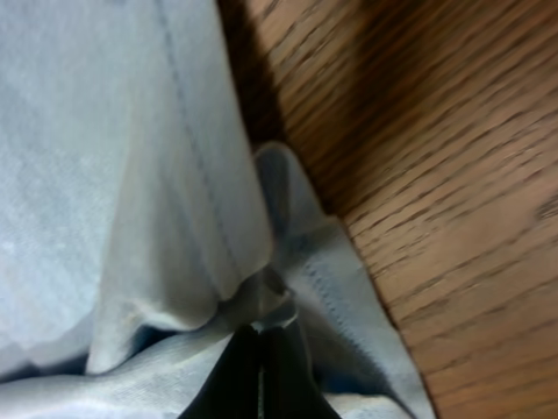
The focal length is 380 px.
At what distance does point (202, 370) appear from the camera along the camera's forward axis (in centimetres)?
11.7

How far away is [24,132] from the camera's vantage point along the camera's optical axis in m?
0.09

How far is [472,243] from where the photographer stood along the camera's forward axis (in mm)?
88

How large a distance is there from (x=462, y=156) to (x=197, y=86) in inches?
2.21

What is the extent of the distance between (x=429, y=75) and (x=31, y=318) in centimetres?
14.1

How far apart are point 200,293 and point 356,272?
42 millimetres

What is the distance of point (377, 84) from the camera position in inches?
2.86

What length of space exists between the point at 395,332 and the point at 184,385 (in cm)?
7.0

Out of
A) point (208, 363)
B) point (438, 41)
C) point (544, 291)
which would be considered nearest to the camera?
point (438, 41)

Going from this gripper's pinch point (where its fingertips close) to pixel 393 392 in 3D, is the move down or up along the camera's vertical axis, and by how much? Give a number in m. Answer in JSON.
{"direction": "down", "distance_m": 0.023}

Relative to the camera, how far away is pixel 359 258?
0.10 m

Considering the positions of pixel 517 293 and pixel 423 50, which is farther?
pixel 517 293

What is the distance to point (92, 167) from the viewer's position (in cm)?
9.2

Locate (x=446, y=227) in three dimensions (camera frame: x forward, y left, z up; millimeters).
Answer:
(87, -38, -4)

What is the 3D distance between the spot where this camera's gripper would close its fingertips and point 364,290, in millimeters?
31

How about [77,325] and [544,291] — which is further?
[77,325]

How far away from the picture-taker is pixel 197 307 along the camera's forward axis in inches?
4.14

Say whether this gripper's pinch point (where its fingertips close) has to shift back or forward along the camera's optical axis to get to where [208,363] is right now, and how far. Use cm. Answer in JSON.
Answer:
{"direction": "forward", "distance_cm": 2.0}

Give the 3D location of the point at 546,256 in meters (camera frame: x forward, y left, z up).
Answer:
(0.087, -0.060, -0.011)

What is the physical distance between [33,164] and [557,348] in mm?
144

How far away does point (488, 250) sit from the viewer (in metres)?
0.09

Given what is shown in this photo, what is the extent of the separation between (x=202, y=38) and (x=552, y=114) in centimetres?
6.7

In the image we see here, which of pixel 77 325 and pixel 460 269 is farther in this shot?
pixel 77 325

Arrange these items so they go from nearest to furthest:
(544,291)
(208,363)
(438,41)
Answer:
(438,41)
(544,291)
(208,363)

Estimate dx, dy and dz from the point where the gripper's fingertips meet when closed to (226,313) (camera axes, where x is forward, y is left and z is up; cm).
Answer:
(1.2, 1.0, 0.5)

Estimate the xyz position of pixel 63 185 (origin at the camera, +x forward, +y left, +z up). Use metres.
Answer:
(0.096, 0.057, 0.006)

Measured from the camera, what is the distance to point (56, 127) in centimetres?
8.8
